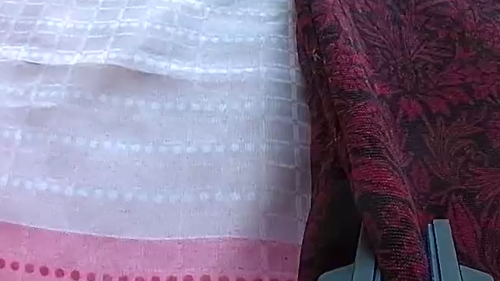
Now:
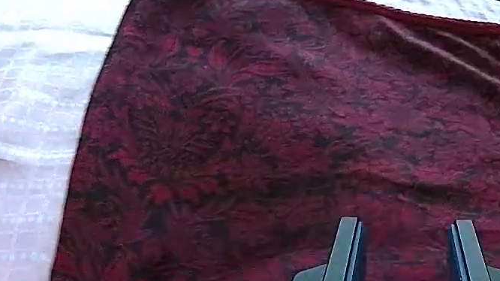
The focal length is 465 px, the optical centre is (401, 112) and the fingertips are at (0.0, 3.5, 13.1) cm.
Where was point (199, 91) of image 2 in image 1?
out of view
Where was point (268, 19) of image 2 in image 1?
out of view
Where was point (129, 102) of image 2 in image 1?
[348, 2]
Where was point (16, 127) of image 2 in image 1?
[164, 35]
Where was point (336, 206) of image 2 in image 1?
out of view
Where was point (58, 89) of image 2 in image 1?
out of view
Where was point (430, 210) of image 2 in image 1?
out of view
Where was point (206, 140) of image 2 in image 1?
[437, 48]
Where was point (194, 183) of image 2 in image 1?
[440, 94]
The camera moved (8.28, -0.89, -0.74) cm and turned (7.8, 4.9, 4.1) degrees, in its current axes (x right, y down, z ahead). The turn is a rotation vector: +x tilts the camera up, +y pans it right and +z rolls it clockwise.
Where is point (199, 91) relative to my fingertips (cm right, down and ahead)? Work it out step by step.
Same point in image 1: out of view, so can't triangulate
Depth by eye ≈ 19.6 cm
Right of the camera ≈ -9.1 cm
Down from the camera ≈ -0.9 cm
From the fingertips = (right, down, depth) - fingertips = (-9.1, -0.9, 19.6) - (0.0, 3.5, 13.1) = (-9.1, -4.4, 6.5) cm
Is that point where the fingertips would close? no
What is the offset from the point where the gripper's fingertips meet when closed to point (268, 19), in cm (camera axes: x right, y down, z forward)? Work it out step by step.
Same point in image 1: out of view, so can't triangulate
Depth by eye ≈ 23.9 cm
Right of the camera ≈ -7.1 cm
Down from the camera ≈ -5.0 cm
From the fingertips = (right, down, depth) - fingertips = (-7.1, -5.0, 23.9) - (0.0, 3.5, 13.1) = (-7.1, -8.5, 10.8) cm
Is that point where the fingertips would close? no
